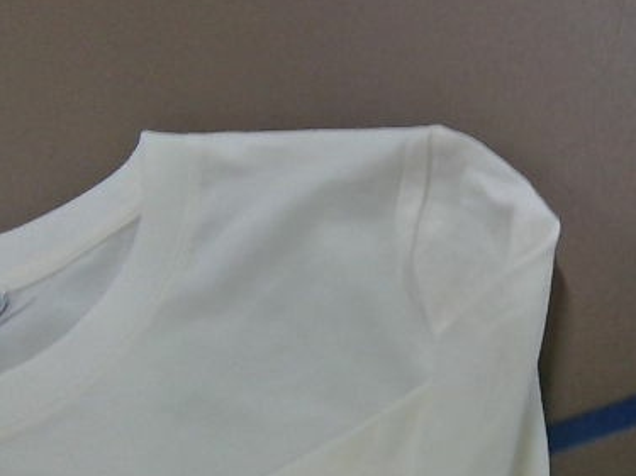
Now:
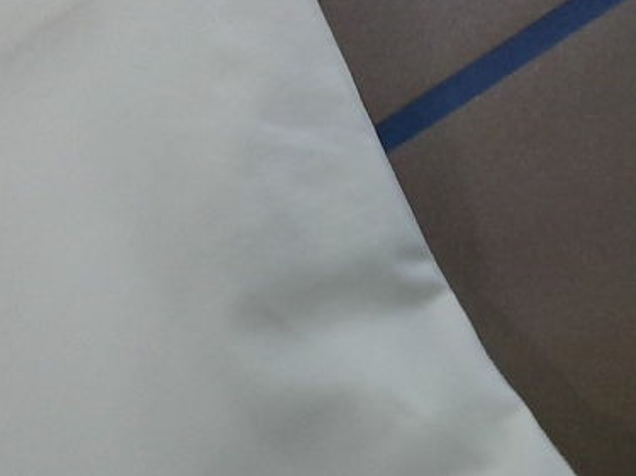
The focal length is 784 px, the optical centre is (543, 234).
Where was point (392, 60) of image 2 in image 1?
[621, 352]
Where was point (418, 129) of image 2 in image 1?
[631, 422]
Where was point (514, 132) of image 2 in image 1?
out of view
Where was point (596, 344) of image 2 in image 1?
out of view
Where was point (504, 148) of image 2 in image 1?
out of view
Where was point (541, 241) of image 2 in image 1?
out of view
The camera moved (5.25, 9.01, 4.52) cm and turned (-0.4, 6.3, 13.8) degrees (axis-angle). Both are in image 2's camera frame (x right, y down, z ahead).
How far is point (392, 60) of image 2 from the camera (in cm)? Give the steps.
Same point in image 1: (621, 352)
Lens distortion: small
With the camera's turn undone = (621, 352) rotated by (0.4, -6.3, -13.8) degrees = (560, 334)
Shift in y = 334 - 60 = 274 px
Pixels from centre = 334 - 234 = 100 px
Depth = (focal length * move down - pixels from centre * move ahead) / shift = (784 * 9.01 - 100 * 4.52) / 274 = (7063.84 - 452) / 274 = 6611.84 / 274 = 24.1 cm
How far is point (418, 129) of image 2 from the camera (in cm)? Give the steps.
Same point in image 1: (631, 422)
Lens distortion: small
With the camera's turn undone = (631, 422) rotated by (0.4, -6.3, -13.8) degrees = (586, 399)
Shift in y = 399 - 129 = 270 px
Pixels from centre = 399 - 234 = 165 px
Depth = (focal length * move down - pixels from centre * move ahead) / shift = (784 * 9.01 - 165 * 4.52) / 270 = (7063.84 - 745.8) / 270 = 6318.04 / 270 = 23.4 cm
